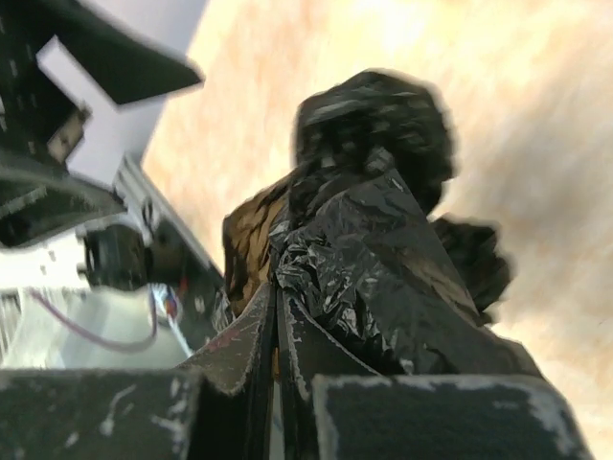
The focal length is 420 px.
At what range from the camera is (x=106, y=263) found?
1.659ft

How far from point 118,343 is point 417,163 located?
703 mm

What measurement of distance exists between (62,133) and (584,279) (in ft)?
1.208

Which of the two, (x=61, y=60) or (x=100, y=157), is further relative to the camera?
(x=100, y=157)

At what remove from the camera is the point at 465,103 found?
380 mm

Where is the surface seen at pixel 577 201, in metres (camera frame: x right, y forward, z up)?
(0.201, 0.315, 0.021)

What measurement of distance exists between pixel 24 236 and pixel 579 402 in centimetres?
37.2

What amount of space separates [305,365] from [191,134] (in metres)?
0.646

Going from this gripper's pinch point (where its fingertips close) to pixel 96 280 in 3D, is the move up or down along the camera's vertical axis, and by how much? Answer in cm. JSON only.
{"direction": "down", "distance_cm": 4.1}

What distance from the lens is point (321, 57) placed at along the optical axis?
0.501 metres

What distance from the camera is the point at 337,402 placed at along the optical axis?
0.032 meters

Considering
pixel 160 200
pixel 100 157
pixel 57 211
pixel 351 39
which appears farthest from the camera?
pixel 100 157

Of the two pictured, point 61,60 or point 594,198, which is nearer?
point 594,198

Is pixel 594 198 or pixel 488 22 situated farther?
pixel 488 22

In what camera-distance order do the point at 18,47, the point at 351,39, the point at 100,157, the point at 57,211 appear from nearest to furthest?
the point at 57,211 → the point at 18,47 → the point at 351,39 → the point at 100,157

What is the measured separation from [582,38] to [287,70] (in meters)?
0.323

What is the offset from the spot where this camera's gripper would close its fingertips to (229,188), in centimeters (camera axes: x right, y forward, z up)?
(-10.0, 43.8, 8.1)

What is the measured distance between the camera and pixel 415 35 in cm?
42.1

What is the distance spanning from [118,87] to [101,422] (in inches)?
10.26

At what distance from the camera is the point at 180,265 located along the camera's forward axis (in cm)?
60.8

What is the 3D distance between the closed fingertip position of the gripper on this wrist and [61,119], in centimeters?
19.6

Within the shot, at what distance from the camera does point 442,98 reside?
395 millimetres

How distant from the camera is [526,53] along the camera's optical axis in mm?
351

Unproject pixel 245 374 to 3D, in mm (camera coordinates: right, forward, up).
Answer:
(-11, 71, -25)

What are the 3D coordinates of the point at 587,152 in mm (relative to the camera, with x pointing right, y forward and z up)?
(208, 314, 57)

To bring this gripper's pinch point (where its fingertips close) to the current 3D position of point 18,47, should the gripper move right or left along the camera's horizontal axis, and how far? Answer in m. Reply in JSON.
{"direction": "left", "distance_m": 0.147}

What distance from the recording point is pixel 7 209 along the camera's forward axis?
195mm
